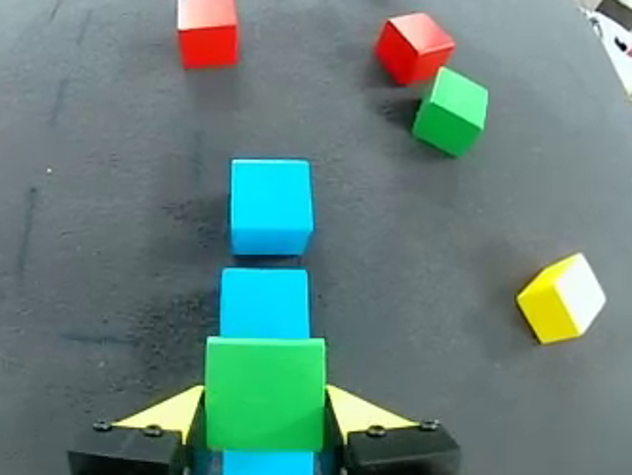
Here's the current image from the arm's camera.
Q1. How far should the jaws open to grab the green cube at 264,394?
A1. 1.2 inches.

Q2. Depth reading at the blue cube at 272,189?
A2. 5.9 inches.

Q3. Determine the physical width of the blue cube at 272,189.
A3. 1.2 inches.

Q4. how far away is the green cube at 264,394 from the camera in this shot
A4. 3.8 inches.

